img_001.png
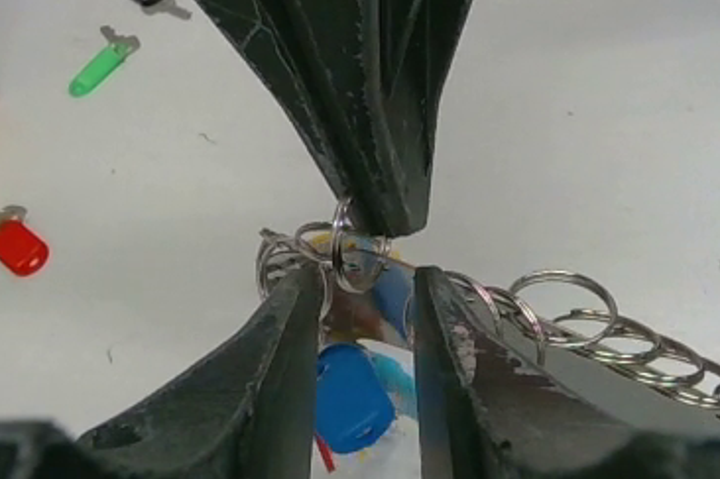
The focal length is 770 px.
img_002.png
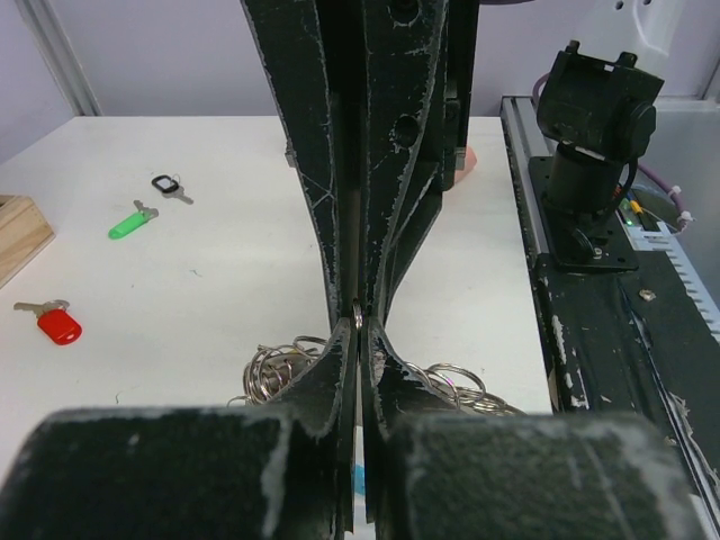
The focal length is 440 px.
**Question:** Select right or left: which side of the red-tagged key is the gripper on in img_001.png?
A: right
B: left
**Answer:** A: right

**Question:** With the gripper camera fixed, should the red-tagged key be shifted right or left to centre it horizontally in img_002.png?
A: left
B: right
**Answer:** B: right

